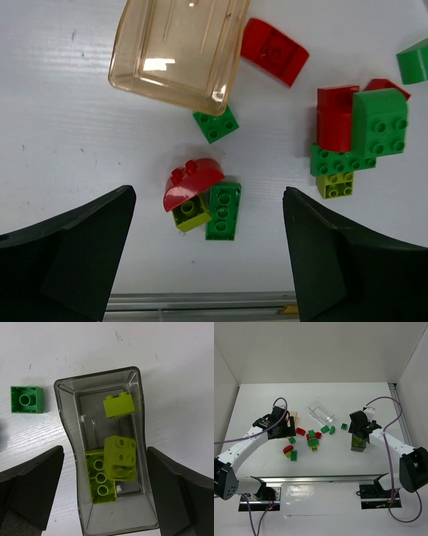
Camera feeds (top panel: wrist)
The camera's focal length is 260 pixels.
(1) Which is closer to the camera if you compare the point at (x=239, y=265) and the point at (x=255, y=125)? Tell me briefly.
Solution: The point at (x=255, y=125) is nearer.
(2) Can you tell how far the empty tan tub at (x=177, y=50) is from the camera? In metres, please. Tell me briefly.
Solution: The camera is 0.227 m from the empty tan tub at (x=177, y=50).
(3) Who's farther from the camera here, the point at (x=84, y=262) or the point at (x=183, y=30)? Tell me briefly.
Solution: The point at (x=183, y=30) lies farther out.
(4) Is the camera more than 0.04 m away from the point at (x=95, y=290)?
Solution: yes
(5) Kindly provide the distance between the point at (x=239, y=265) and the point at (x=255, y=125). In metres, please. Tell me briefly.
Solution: ~0.166 m
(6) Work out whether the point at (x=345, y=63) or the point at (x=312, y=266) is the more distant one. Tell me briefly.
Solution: My answer is the point at (x=345, y=63).
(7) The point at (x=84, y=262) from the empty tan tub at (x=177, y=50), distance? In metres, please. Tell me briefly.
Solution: roughly 0.188 m
